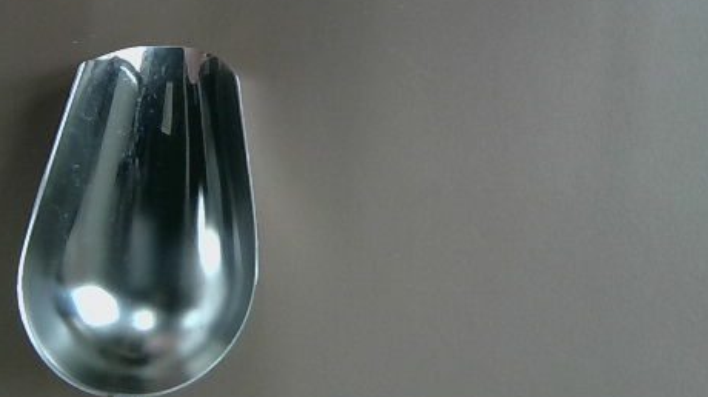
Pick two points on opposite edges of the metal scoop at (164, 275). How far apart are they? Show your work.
Actual span ~ 9.5 cm
Endpoints: (27, 238), (251, 299)
Span in the image = sqrt((251 - 27)**2 + (299 - 238)**2) = 232 px
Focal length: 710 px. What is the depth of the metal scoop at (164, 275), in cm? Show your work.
Distance = focal length * actual span / span in the image = 710 * 9.5 / 232 = 29.1 cm
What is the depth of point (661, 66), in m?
0.32
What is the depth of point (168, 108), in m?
0.31
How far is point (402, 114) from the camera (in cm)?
32.1
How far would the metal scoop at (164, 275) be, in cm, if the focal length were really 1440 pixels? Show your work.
Distance = focal length * actual span / span in the image = 1440 * 9.5 / 232 = 59.0 cm
